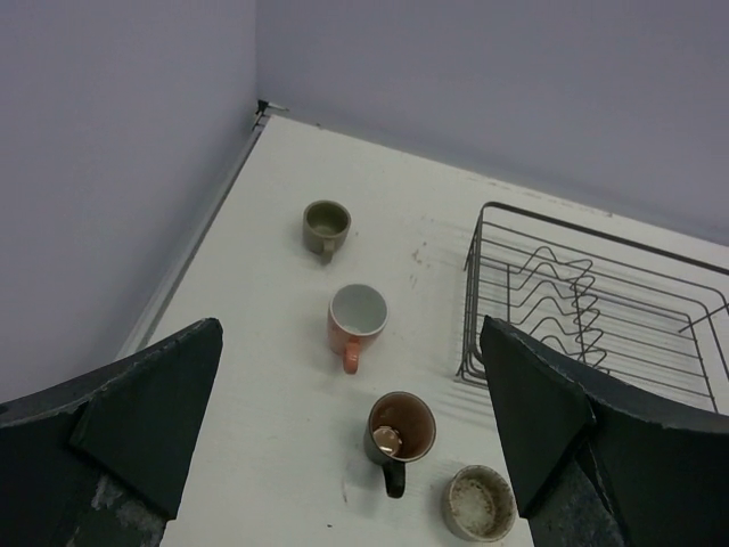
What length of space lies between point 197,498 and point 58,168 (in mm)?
329

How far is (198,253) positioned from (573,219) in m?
0.635

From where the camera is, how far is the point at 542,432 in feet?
0.337

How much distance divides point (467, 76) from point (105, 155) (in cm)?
54.9

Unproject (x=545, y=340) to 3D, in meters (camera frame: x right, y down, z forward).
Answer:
(0.246, 0.090, 0.629)

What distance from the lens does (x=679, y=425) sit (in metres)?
0.064

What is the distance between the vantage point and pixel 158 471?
0.108 metres

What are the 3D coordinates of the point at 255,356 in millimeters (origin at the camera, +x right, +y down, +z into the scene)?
(-139, 95, 532)

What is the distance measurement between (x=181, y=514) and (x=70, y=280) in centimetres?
24.8

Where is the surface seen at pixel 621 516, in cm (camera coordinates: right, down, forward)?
(4.2, 4.1, 7.4)

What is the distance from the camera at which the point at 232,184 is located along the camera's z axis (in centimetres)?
68.6

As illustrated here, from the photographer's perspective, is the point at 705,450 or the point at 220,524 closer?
the point at 705,450

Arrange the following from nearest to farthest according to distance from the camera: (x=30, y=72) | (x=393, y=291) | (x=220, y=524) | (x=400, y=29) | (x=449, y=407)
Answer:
(x=30, y=72), (x=220, y=524), (x=449, y=407), (x=393, y=291), (x=400, y=29)

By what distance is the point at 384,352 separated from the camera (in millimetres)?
568

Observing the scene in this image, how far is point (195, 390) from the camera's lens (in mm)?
132

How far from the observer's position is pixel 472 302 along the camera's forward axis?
58.8 cm

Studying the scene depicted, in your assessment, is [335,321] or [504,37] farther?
[504,37]

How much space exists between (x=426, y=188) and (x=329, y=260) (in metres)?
0.242

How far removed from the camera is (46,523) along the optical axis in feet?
0.240

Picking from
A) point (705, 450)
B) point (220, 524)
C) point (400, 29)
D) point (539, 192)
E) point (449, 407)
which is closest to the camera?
point (705, 450)

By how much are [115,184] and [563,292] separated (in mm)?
618

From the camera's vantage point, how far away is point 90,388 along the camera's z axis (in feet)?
0.298

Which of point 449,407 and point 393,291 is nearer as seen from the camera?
point 449,407
